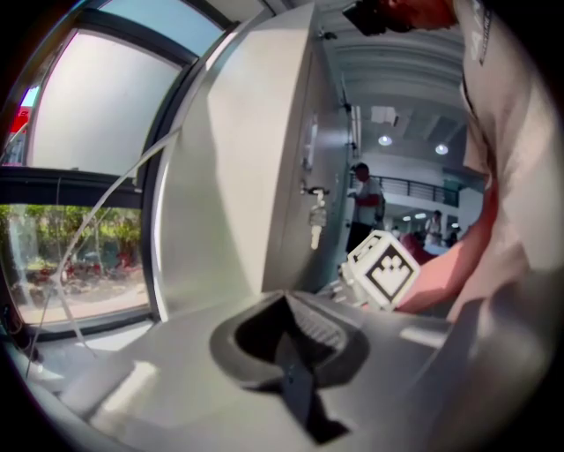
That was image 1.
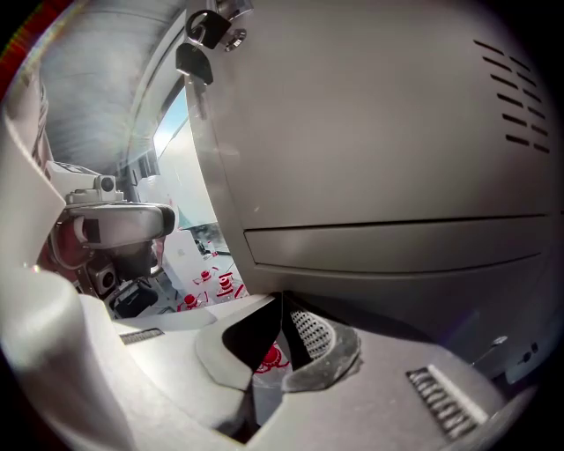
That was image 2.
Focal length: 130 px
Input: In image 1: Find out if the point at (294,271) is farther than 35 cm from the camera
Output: No
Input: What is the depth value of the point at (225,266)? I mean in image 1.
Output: Maybe 15.6 cm.
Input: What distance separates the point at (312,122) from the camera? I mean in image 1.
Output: Close to 17.2 cm.
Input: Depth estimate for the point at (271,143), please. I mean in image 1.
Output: Depth: 12.7 cm.
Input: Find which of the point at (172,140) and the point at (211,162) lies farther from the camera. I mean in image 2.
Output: Farther: the point at (172,140)
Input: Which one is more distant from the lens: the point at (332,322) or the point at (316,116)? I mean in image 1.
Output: The more distant is the point at (316,116).
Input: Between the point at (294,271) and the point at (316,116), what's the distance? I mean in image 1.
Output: It's about 25.8 cm.
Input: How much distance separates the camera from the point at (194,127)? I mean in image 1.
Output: Looks like 22.2 cm.
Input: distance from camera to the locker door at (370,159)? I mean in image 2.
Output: The locker door at (370,159) sits about 4.8 cm away.
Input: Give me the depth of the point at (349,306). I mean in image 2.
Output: About 8.3 cm.
